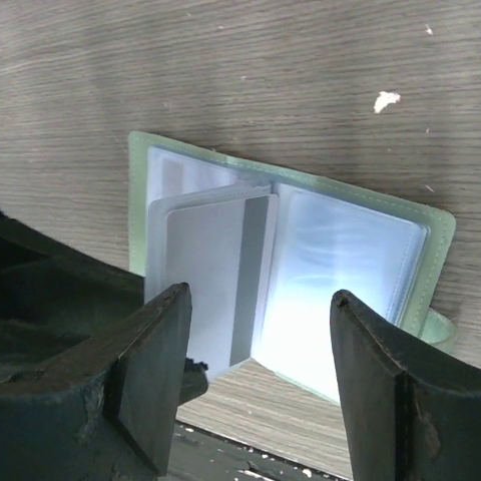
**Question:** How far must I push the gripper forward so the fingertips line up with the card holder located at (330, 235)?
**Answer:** 1.7 inches

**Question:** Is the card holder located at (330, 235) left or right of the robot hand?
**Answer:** right

